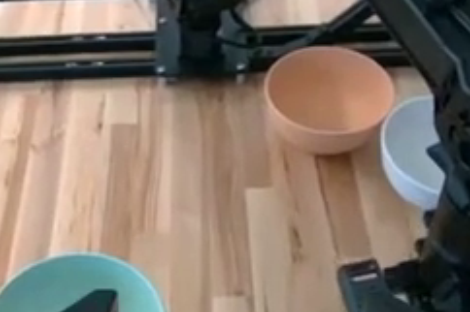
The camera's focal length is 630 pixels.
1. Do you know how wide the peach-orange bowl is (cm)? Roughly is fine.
15 cm
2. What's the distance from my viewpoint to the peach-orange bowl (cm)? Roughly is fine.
Roughly 79 cm.
